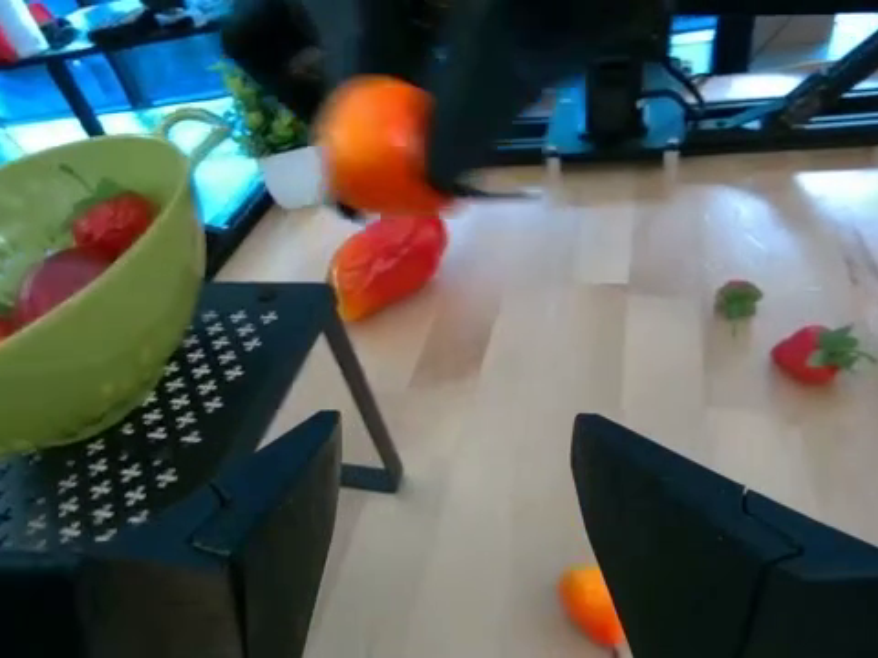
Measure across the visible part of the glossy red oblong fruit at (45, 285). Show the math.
Real size ≈ 3.2 cm
Endpoints: (17, 307), (91, 253)
Apparent size = √((91 − 17)² + (307 − 253)²) = 92 px
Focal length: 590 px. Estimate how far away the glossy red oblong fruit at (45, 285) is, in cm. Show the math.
Distance from the camera = focal length × real size / apparent size = 590 × 3.2 / 92 = 20.5 cm
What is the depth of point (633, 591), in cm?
8.3
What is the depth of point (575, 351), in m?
0.41
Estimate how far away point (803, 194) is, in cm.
47.6
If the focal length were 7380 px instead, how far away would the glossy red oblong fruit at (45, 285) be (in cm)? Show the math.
Distance from the camera = focal length × real size / apparent size = 7380 × 3.2 / 92 = 256.7 cm
